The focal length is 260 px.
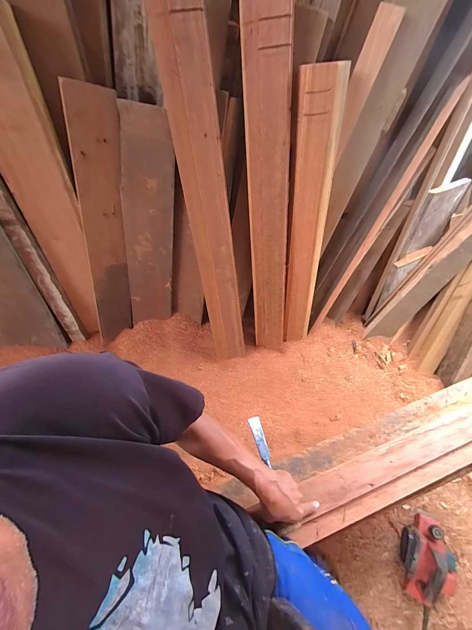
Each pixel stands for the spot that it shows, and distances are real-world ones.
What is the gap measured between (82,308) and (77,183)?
0.38 metres

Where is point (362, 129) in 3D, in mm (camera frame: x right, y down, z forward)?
(329, -480, 674)

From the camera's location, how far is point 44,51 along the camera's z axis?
0.55 metres

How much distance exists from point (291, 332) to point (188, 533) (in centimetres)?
81.6

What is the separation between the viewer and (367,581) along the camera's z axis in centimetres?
96.5

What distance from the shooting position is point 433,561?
0.86 metres

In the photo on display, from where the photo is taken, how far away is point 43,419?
190 mm

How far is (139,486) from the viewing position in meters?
0.24

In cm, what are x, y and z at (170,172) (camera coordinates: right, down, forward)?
(-16.2, -35.3, 64.2)

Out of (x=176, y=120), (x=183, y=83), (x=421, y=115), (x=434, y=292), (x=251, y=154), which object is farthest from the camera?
(x=434, y=292)

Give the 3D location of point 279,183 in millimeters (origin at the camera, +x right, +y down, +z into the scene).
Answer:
(112, -334, 661)

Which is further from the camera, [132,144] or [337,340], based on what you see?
[337,340]

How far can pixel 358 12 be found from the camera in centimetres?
56.8

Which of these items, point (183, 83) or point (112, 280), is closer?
point (183, 83)

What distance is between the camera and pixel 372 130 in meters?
0.68

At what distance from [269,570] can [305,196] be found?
814 mm

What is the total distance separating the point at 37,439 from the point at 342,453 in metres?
0.71

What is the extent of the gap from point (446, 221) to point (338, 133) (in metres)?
0.65

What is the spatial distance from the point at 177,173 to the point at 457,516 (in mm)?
1557

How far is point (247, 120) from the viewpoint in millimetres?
599

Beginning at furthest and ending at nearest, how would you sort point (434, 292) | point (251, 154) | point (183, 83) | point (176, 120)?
point (434, 292) → point (251, 154) → point (176, 120) → point (183, 83)

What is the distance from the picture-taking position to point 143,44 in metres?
0.59
